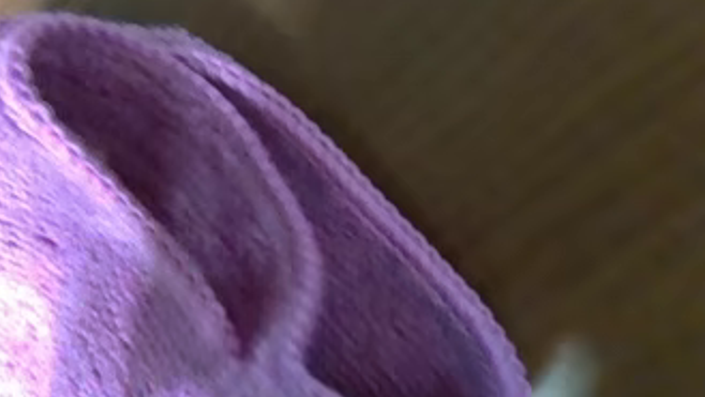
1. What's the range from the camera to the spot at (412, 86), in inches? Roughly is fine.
4in.
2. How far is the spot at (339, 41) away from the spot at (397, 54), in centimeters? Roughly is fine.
1cm.
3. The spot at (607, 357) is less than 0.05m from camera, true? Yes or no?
No.
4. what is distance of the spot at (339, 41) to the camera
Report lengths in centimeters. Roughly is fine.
11cm.
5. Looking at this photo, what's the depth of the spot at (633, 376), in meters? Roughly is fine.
0.09m.
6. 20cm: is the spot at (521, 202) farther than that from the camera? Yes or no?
No.
